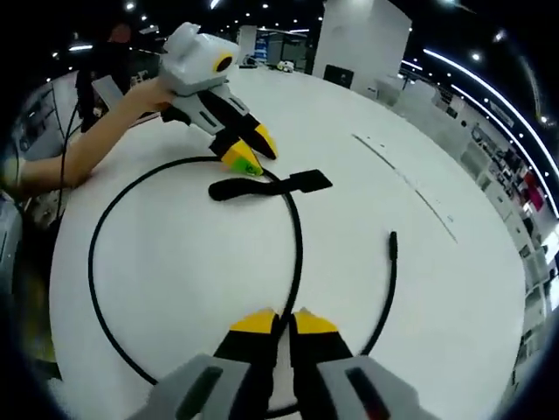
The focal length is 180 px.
From the viewpoint of this photo, the surface at <217, 149> is 17.3 centimetres away.
From the viewpoint of this photo, the surface at <256, 169> is 19.8 centimetres away.
From the viewpoint of this photo, the surface at <182, 239> is 14.7 centimetres away.
